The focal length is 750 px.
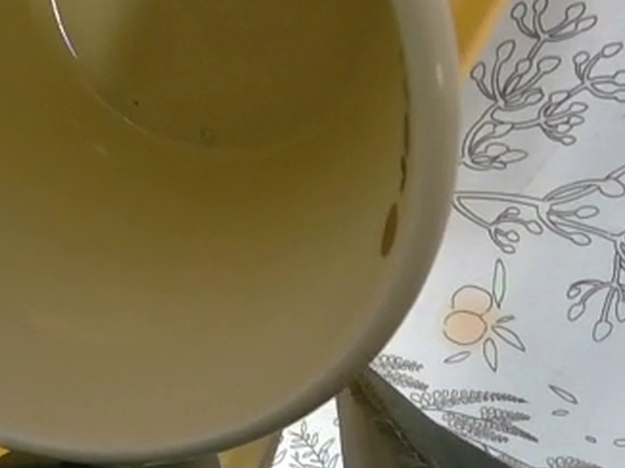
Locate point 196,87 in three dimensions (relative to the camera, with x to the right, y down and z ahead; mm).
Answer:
(-22, -27, 141)

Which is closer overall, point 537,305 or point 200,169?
point 200,169

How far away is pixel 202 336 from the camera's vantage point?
0.316ft

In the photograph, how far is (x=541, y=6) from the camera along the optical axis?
0.154m

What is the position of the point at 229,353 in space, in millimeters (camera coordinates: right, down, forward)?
(-10, 15, 92)

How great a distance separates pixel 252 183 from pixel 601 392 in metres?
0.117

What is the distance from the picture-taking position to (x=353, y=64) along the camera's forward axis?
5.38 inches

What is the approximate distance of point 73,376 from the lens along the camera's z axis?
0.296ft

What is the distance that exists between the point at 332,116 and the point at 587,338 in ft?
0.311

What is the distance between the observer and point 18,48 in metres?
0.125

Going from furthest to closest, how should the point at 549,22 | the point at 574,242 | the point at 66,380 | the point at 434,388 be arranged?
the point at 434,388 > the point at 574,242 > the point at 549,22 > the point at 66,380

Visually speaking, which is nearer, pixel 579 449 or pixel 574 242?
pixel 574 242

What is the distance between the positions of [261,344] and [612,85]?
0.348ft

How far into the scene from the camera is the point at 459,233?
0.584ft

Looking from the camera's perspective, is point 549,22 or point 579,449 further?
point 579,449

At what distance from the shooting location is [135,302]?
0.104m

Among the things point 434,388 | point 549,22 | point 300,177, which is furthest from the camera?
point 434,388

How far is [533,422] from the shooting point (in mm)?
203

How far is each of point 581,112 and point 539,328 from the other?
2.17 inches

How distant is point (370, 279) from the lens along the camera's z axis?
0.259 feet

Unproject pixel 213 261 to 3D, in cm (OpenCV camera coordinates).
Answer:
(-1.5, 0.4, 11.2)

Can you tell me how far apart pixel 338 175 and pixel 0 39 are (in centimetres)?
6.0

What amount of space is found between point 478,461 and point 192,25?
0.296 feet
